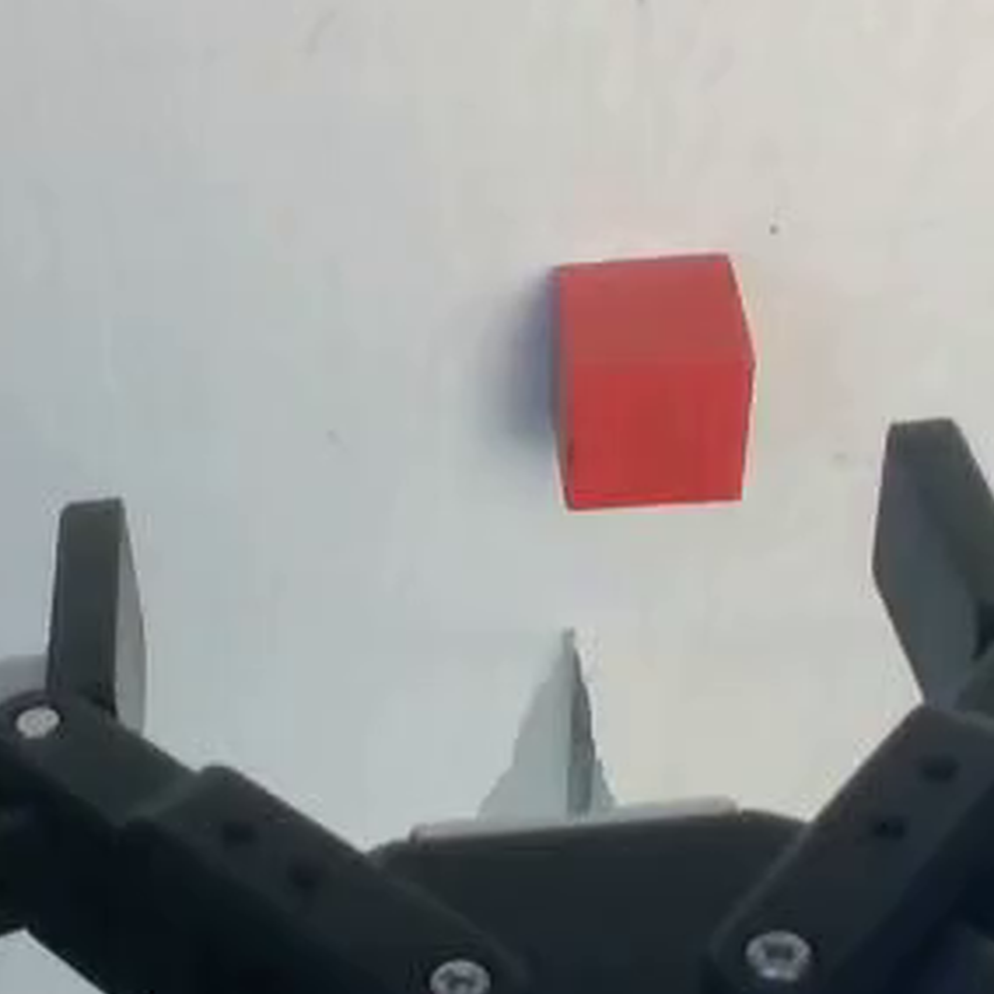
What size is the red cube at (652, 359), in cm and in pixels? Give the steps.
True size ≈ 6.7 cm
Endpoints: (648, 260), (660, 501)
Apparent size = √((660 − 648)² + (501 − 260)²) = 241 px
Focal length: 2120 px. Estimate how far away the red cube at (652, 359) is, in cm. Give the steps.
Distance from the camera = focal length × true size ÷ apparent size = 2120 × 6.7 ÷ 241 = 58.9 cm
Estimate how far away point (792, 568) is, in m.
0.67
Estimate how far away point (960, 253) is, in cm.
58.9
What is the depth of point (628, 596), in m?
0.68
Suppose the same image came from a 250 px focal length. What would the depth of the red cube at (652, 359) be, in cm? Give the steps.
Distance from the camera = focal length × true size ÷ apparent size = 250 × 6.7 ÷ 241 = 7.0 cm
